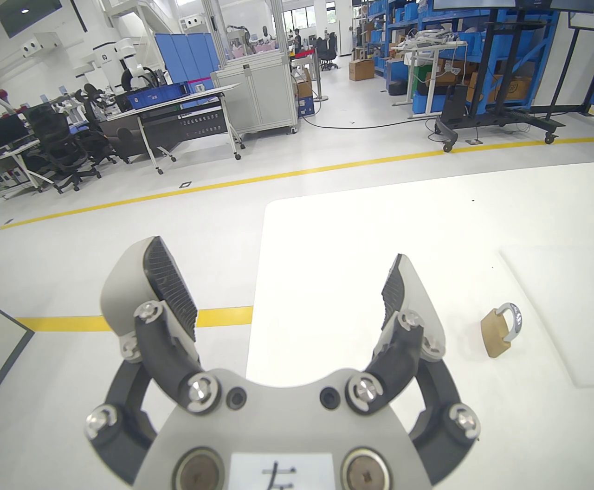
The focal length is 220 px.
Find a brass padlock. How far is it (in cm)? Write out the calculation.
Position in the image: (498, 339)
Edges: (492, 310), (510, 345)
Apparent size = √((510 − 492)² + (345 − 310)²) = 39 px
True size ≈ 4.0 cm
Depth = focal length × true size / apparent size = 220 × 4.0 / 39 = 22.6 cm
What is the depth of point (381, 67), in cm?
471.4
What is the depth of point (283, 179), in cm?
215.9
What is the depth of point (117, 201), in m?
2.526
